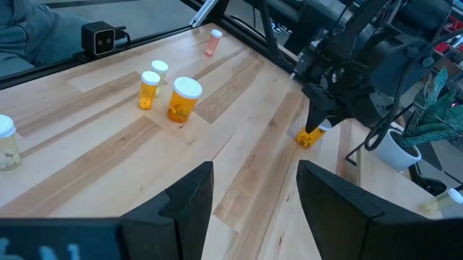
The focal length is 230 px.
(1) How far off is the white cap at (x=187, y=87) from the hand's fingertips in cm? A rough figure will do.
Solution: 28 centimeters.
